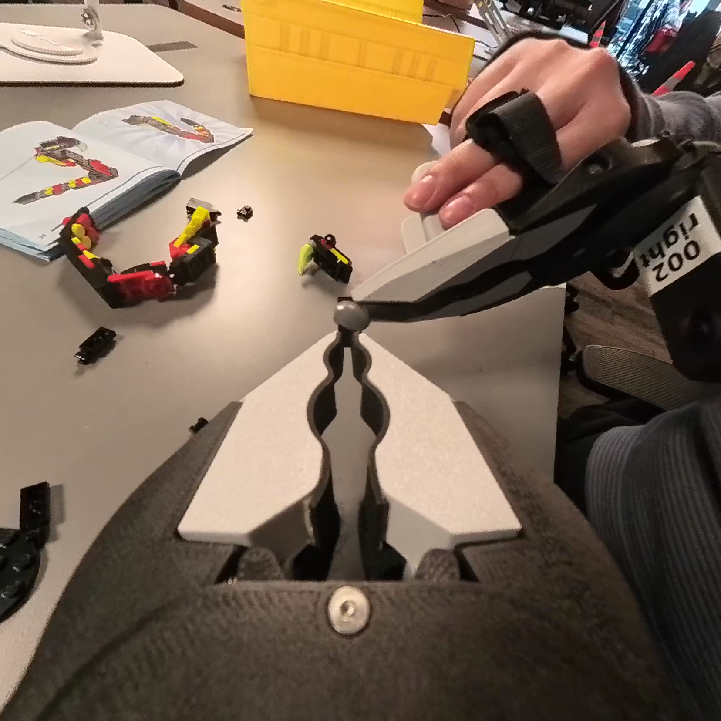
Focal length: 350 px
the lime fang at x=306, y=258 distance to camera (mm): 252
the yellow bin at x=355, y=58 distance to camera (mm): 439
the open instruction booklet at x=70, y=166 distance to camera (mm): 249
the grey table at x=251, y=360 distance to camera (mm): 199
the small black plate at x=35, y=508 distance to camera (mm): 127
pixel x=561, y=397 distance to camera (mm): 1207
